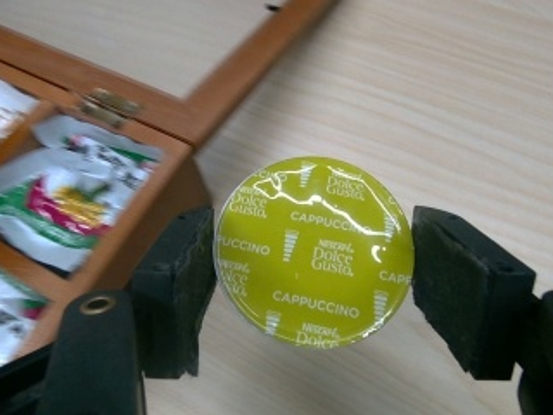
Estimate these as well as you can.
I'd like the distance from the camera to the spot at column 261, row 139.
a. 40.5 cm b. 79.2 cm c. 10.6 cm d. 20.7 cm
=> d. 20.7 cm
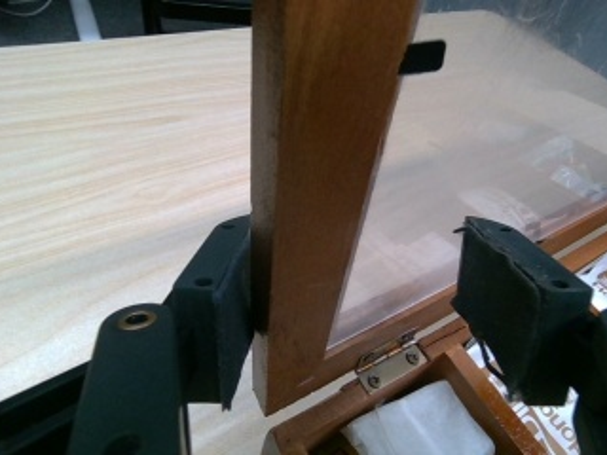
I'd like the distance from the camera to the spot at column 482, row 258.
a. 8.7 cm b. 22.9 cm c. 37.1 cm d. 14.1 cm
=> a. 8.7 cm
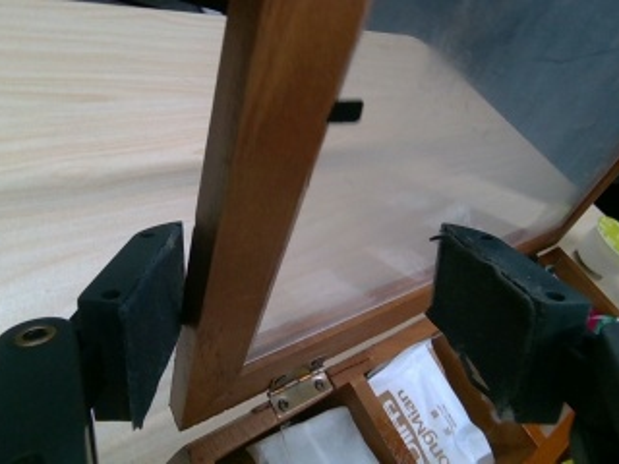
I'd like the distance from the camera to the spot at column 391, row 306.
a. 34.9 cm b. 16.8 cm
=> b. 16.8 cm
